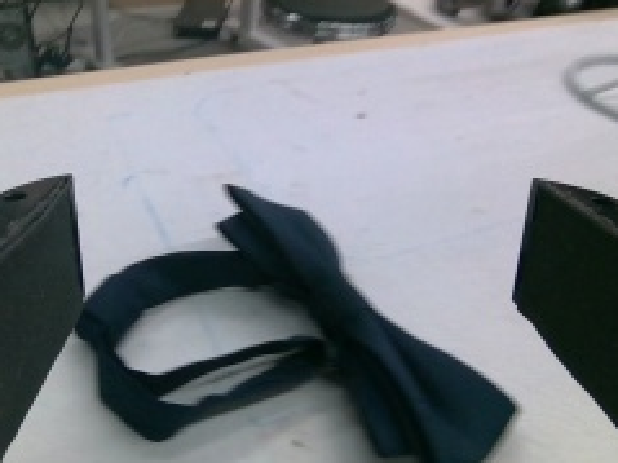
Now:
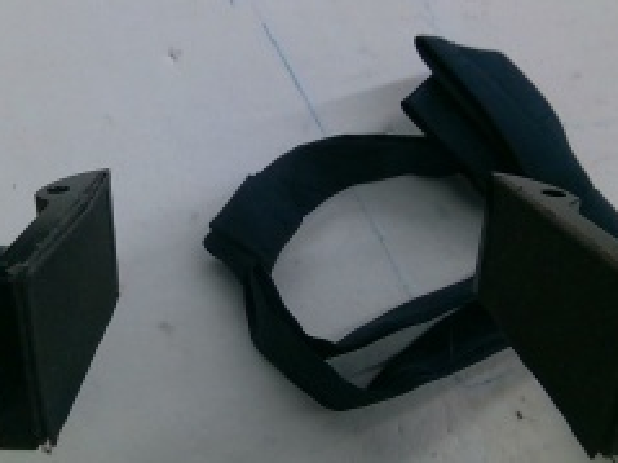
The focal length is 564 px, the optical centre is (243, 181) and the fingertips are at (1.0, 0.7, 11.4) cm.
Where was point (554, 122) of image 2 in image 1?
[329, 247]
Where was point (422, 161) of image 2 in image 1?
[241, 274]
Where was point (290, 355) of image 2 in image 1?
[127, 397]
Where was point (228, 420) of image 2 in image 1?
[68, 451]
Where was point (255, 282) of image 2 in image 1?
[104, 345]
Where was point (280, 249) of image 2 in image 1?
[127, 328]
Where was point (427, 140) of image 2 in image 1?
[240, 254]
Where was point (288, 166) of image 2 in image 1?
[137, 270]
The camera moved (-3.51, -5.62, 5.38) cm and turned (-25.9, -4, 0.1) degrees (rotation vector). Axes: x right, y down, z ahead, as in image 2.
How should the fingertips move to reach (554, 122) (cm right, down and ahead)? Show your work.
Same point in image 1: (329, 247)
Lens distortion: small
With the camera's turn undone = (329, 247) rotated by (25.9, 4, -0.1) degrees = (376, -17)
Parallax in x = 376 - 554 = -178 px
Pixels from centre = 376 - 243 = 133 px
Depth = (focal length · move right - pixels from centre · move ahead) / parallax = (564 · (-3.51) - 133 · 5.38) / (-178) = (-1979.64 - 715.54) / (-178) = -2695.18 / (-178) = 15.1 cm
Right of the camera = (x - centre x) · depth / focal length = (554 - 243) · 15.1 / 564 = 8.3 cm
Down from the camera = (y - centre y) · depth / focal length = (122 - 181) · 15.1 / 564 = -1.6 cm
Offset = (right, down, depth) - fingertips = (8.3, -1.6, 15.1) - (1.0, 0.7, 11.4) = (7.3, -2.3, 3.7) cm
Between the fingers? no
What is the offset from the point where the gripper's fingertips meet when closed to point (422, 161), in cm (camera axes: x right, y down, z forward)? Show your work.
Same point in image 1: (241, 274)
Lens distortion: small
With the camera's turn undone = (241, 274) rotated by (25.9, 4, -0.1) degrees = (282, 13)
Parallax in y = 13 - 161 = -148 px
Pixels from centre = 13 - 181 = -168 px
Depth = (focal length · move down - pixels from centre · move ahead) / parallax = (564 · (-5.62) - (-168) · 5.38) / (-148) = (-3169.68 - (-903.84)) / (-148) = -2265.84 / (-148) = 15.3 cm
Right of the camera = (x - centre x) · depth / focal length = (422 - 243) · 15.3 / 564 = 4.9 cm
Down from the camera = (y - centre y) · depth / focal length = (161 - 181) · 15.3 / 564 = -0.5 cm
Offset = (right, down, depth) - fingertips = (4.9, -0.5, 15.3) - (1.0, 0.7, 11.4) = (3.9, -1.2, 3.9) cm
Between the fingers? no
